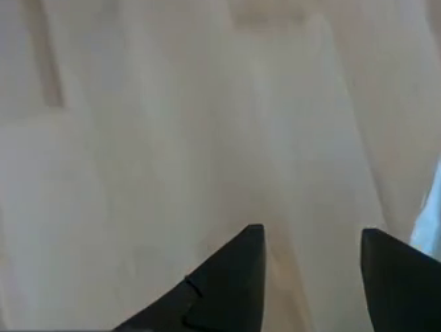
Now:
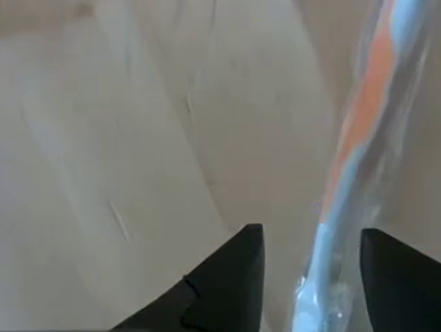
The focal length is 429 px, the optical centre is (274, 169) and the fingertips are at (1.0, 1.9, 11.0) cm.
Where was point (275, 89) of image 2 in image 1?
[413, 81]
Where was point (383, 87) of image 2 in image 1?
out of view
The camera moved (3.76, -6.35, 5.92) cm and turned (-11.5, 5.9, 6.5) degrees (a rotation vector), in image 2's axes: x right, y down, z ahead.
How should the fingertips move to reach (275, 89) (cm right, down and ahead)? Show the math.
Same point in image 1: (413, 81)
Lens distortion: small
Corrected for the turn = (413, 81) rotated by (11.5, -5.9, -6.5) degrees = (357, -24)
Disparity in y = -24 - 89 = -113 px
Pixels from centre = -24 - 169 = -193 px
Depth = (focal length × move down - pixels from centre × move ahead) / disparity = (429 × (-6.35) - (-193) × 5.92) / (-113) = (-2724.15 - (-1142.56)) / (-113) = -1581.59 / (-113) = 14.0 cm
Right of the camera = (x - centre x) × depth / focal length = (275 - 274) × 14.0 / 429 = 0.0 cm
Down from the camera = (y - centre y) × depth / focal length = (89 - 169) × 14.0 / 429 = -2.6 cm
From the fingertips = (right, down, depth) - fingertips = (0.0, -2.6, 14.0) - (1.0, 1.9, 11.0) = (-1.0, -4.5, 3.0) cm
Between the fingers? no
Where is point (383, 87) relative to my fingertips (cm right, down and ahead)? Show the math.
Same point in image 1: out of view, so can't triangulate
Estimated depth ≈ 13.3 cm
Right of the camera = (x - centre x) × depth / focal length = (383 - 274) × 13.3 / 429 = 3.4 cm
Down from the camera = (y - centre y) × depth / focal length = (87 - 169) × 13.3 / 429 = -2.5 cm
From the fingertips = (right, down, depth) - fingertips = (3.4, -2.5, 13.3) - (1.0, 1.9, 11.0) = (2.4, -4.4, 2.3) cm
Between the fingers? no
